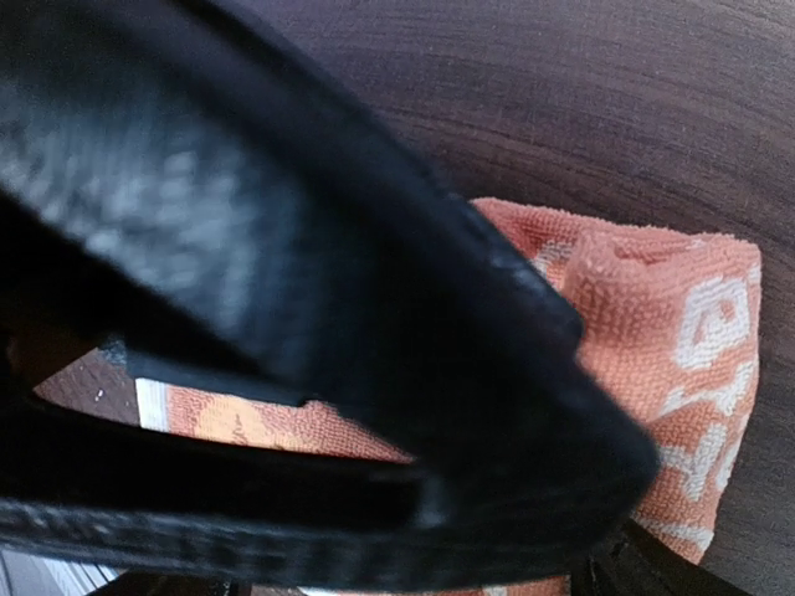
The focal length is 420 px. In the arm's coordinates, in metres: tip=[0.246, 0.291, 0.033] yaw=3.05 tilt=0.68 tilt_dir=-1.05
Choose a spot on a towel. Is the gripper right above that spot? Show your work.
Towel: pixel (666, 301)
Going straight down, the gripper lands at: (447, 490)
Offset right in the picture ≈ 0.056 m
Offset up in the picture ≈ 0.049 m
Picture right, in the arm's axes = (cos(yaw), sin(yaw)) = (cos(3.05), sin(3.05)) = (-0.996, 0.091)
Picture up, in the arm's axes = (-sin(yaw), cos(yaw)) = (-0.091, -0.996)
Move = offset right × picture right + offset up × picture up = 0.056 × (-0.996, 0.091) + 0.049 × (-0.091, -0.996) = (-0.060, -0.044) m
Goal = tip + move = (0.246, 0.291) + (-0.060, -0.044) = (0.186, 0.247) m
Distance to move = √((-0.060)² + (-0.044)²) = 0.074 m
Lined up (within 0.02 m)? 0.074 ≥ 0.02, so no
